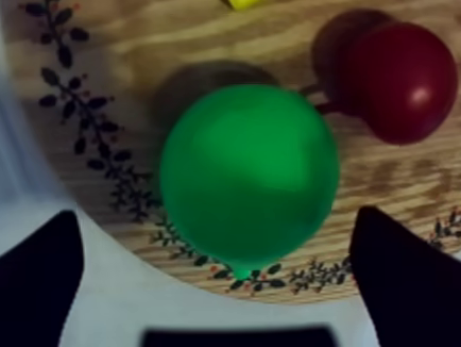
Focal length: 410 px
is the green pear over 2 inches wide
Yes.
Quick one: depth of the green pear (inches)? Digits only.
5.6
